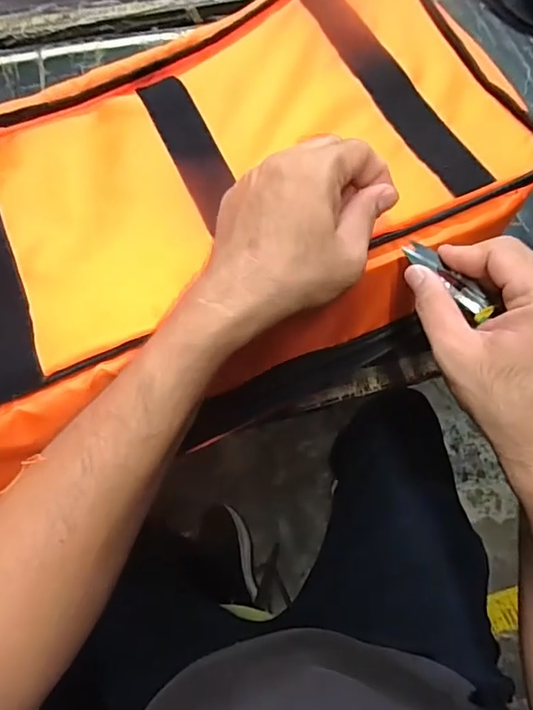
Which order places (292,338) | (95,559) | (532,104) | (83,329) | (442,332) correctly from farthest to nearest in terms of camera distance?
(532,104), (292,338), (83,329), (442,332), (95,559)

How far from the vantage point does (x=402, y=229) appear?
0.358 meters

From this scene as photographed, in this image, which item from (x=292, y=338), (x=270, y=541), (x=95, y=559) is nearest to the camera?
(x=95, y=559)

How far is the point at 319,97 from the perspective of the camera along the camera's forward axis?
1.345 feet

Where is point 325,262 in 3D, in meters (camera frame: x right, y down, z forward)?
(0.032, -0.050, 0.275)

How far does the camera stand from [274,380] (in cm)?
45.3

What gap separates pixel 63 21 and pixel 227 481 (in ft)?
3.066

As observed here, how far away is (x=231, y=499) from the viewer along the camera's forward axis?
1.208m

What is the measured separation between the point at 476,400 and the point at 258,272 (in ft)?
0.462

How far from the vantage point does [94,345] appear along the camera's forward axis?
13.31 inches

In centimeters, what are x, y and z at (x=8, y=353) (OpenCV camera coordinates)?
(-16.2, -0.2, 33.1)

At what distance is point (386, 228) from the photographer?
35.8cm

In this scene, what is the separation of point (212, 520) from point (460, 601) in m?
0.585

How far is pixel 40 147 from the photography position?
1.354 feet

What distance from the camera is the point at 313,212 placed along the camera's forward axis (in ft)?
0.890

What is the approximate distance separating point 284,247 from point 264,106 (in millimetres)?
204

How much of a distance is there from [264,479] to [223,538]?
0.820 feet

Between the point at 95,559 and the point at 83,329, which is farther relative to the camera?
the point at 83,329

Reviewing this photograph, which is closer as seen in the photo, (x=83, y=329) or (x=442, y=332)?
(x=442, y=332)

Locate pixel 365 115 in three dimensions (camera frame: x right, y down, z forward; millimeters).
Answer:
(79, -192, 402)

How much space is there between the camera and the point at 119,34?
727 mm

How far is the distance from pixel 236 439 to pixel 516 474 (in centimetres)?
98.3

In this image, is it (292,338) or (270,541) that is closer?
(292,338)
